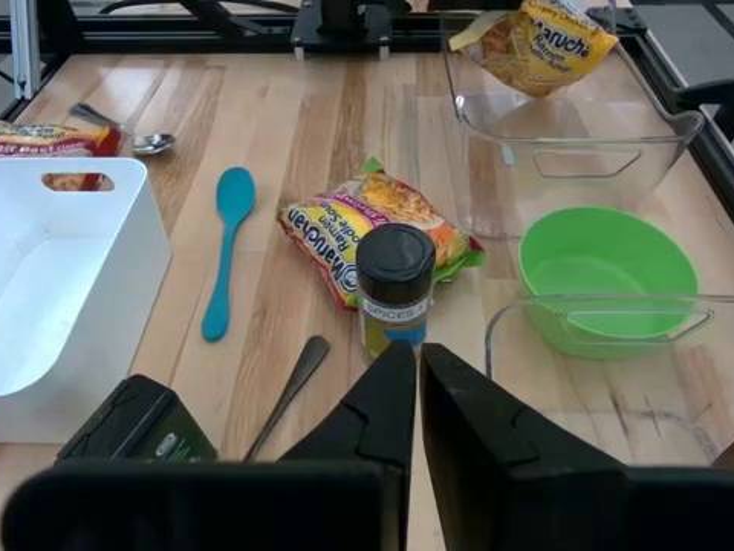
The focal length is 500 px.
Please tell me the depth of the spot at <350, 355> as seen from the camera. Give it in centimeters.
Approx. 35.3 centimeters
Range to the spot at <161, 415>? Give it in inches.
Approx. 9.6 inches
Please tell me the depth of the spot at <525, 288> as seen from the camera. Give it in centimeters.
Approx. 33.9 centimeters
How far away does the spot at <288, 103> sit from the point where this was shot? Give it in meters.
Approx. 0.568 meters
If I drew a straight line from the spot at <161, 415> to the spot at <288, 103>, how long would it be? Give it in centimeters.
Approx. 42.0 centimeters
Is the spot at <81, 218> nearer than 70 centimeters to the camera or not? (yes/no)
Yes
